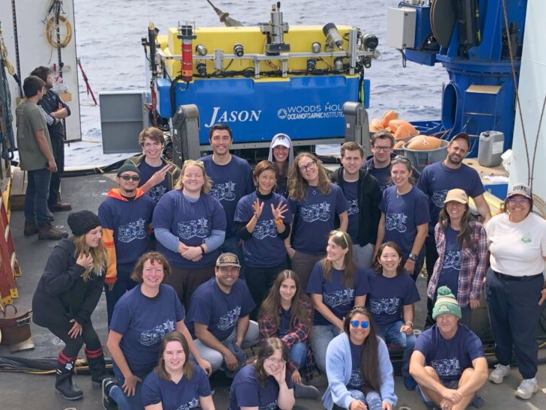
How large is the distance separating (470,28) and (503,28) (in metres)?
0.44

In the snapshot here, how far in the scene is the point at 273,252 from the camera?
725 cm

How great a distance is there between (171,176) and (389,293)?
2.19 m

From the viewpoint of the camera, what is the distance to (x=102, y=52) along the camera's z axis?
34.2m

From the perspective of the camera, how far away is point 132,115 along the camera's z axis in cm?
1187

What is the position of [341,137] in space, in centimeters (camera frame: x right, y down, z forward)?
(88, -87, 1111)

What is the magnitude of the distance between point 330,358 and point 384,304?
93 cm

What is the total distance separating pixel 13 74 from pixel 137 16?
3451cm

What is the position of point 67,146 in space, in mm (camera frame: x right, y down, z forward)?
(-5117, -1453, 21544)

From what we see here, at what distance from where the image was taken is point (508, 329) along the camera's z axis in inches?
277

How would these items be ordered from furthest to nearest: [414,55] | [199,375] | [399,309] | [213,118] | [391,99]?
1. [391,99]
2. [414,55]
3. [213,118]
4. [399,309]
5. [199,375]

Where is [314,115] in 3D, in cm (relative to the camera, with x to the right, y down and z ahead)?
(53, -113, 1091)

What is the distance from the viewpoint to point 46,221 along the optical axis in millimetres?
9811

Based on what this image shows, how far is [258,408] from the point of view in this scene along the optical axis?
6.01 meters

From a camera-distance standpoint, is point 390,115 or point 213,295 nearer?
point 213,295

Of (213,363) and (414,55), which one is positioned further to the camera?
(414,55)

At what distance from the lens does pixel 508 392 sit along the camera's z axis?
6.93 m

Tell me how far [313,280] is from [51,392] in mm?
2257

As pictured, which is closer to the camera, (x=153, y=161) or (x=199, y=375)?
(x=199, y=375)

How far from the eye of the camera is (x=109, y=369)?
700cm

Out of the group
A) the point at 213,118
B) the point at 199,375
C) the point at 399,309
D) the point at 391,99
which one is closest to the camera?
the point at 199,375

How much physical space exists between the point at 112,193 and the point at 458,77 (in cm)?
638

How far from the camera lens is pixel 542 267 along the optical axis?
677cm
